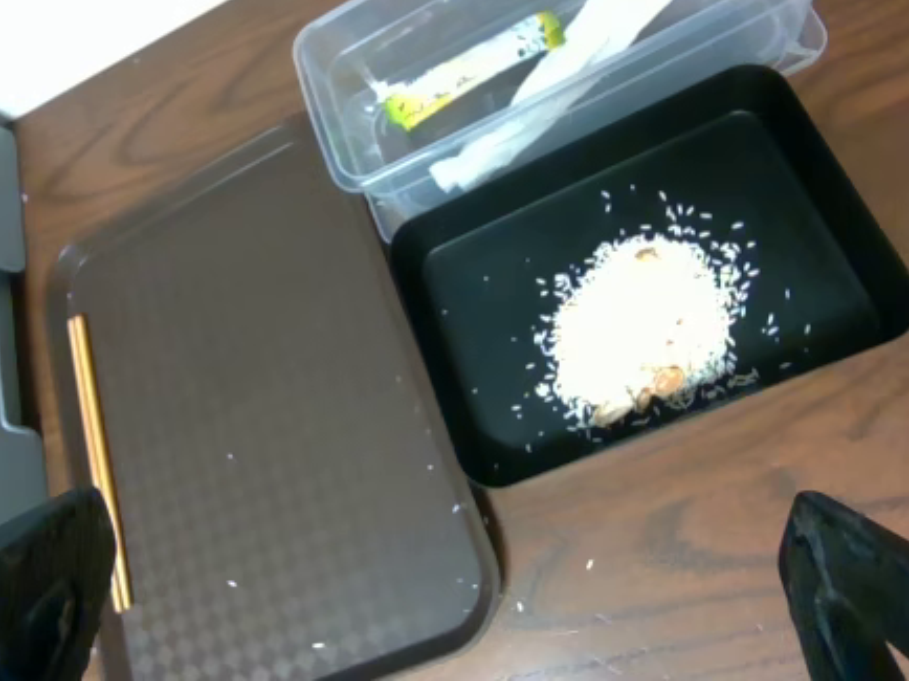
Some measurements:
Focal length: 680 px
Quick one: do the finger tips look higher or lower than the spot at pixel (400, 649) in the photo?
higher
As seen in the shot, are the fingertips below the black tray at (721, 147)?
yes
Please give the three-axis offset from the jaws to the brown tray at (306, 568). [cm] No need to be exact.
left by 9 centimetres, then down by 29 centimetres, then forward by 27 centimetres
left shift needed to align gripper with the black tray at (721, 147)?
no
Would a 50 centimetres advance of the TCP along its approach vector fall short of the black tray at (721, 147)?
no
